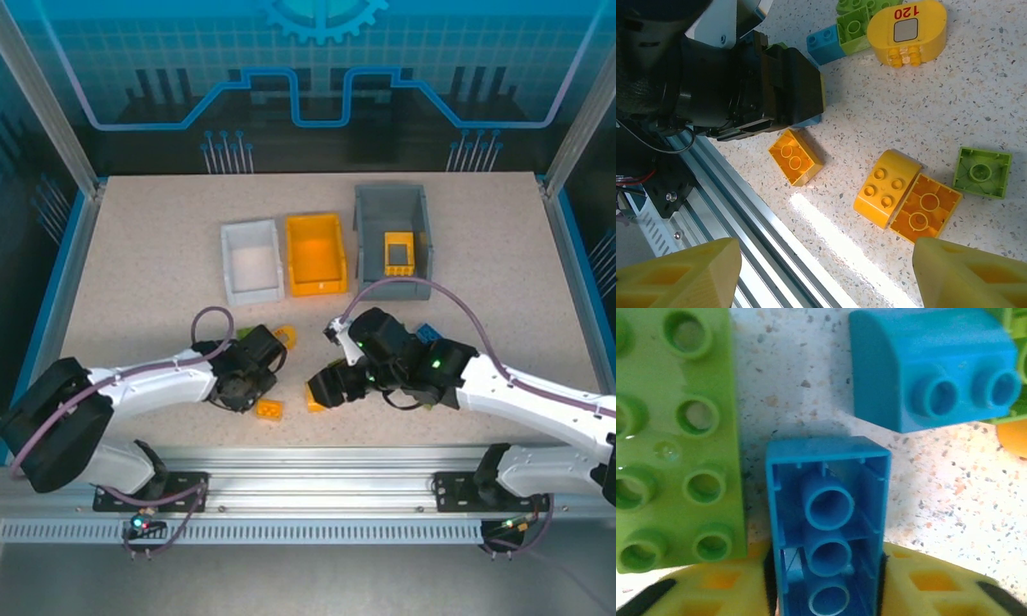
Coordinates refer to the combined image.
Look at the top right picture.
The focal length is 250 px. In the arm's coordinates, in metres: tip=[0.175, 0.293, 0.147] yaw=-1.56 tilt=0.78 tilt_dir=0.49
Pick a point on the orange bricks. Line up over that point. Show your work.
Orange bricks: pixel (886, 186)
Spot straight below the gripper: (889, 228)
Error right in the image ≈ 0.001 m
Error up in the image ≈ 0.032 m
Image right, in the arm's axes = (cos(yaw), sin(yaw)) = (cos(-1.56), sin(-1.56)) = (0.011, -1.000)
Image up, in the arm's axes = (-sin(yaw), cos(yaw)) = (1.000, 0.011)
Move = error right × image right + error up × image up = 0.001 × (0.011, -1.000) + 0.032 × (1.000, 0.011) = (0.032, -0.001) m
Goal = tip + move = (0.175, 0.293) + (0.032, -0.001) = (0.207, 0.292) m
Distance to move = √(0.032² + (-0.001)²) = 0.032 m
Lined up before the move (within 0.02 m)? 0.032 ≥ 0.02, so no
